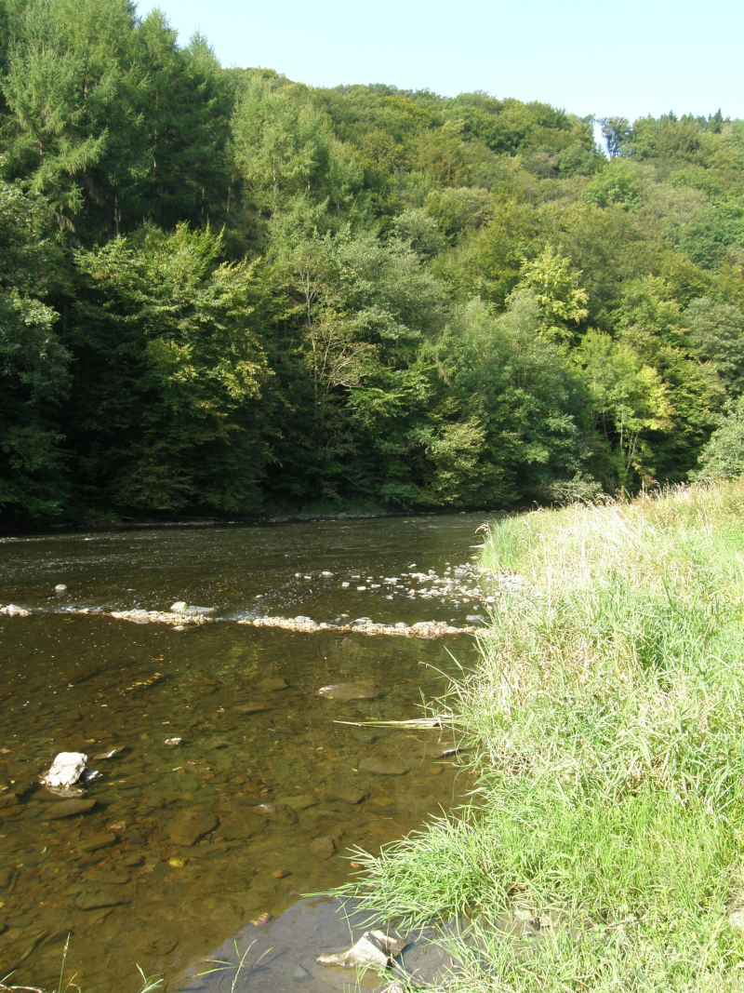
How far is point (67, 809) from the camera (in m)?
5.254
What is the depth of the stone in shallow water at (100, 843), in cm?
485.9
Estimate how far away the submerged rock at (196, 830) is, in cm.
508.2
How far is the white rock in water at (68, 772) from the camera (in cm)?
568.0
